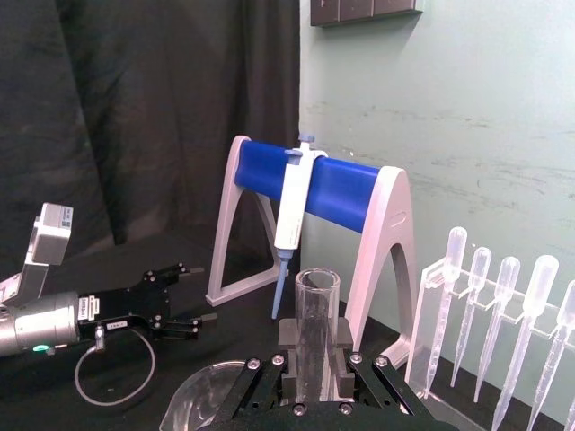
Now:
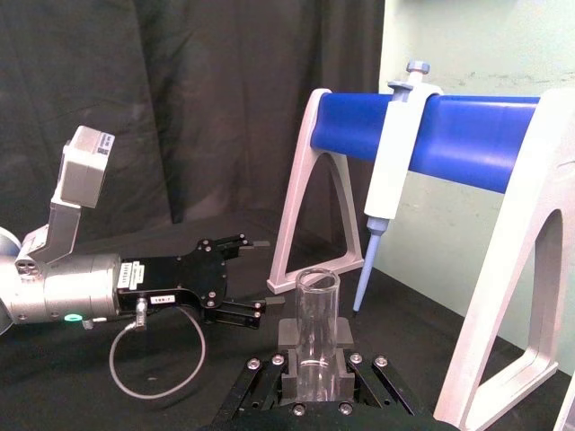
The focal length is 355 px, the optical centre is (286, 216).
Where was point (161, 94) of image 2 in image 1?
[98, 128]
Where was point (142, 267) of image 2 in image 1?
[97, 300]
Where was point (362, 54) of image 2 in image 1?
[283, 85]
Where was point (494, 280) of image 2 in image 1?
[357, 294]
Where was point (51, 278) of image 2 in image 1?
[21, 319]
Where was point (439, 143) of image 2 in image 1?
[325, 194]
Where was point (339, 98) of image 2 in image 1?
[256, 146]
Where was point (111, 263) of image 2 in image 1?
[71, 300]
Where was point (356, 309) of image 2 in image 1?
[273, 317]
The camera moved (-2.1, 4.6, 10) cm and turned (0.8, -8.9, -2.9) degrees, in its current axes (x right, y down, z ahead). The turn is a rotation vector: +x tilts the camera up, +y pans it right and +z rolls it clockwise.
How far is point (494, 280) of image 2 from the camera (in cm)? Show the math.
Match in image 1: (357, 294)
Lens distortion: small
Corrected for the turn = (357, 294) rotated by (-0.8, 8.9, 2.9) degrees = (413, 308)
Parallax in x = 413 − 494 = -81 px
Pixels from centre = 413 − 286 = 127 px
Depth = (focal length × move right − pixels from centre × move ahead) / parallax = (355 × (-2.1) − 127 × 10) / (-81) = (-745.5 − 1270) / (-81) = -2015.5 / (-81) = 24.9 cm
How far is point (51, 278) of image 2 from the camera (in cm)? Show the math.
Match in image 1: (21, 319)
Lens distortion: small
Corrected for the turn = (21, 319) rotated by (-0.8, 8.9, 2.9) degrees = (93, 303)
Parallax in x = 93 − 51 = 42 px
Pixels from centre = 93 − 286 = -193 px
Depth = (focal length × move right − pixels from centre × move ahead) / parallax = (355 × (-2.1) − (-193) × 10) / 42 = (-745.5 − (-1930)) / 42 = 1184.5 / 42 = 28.2 cm
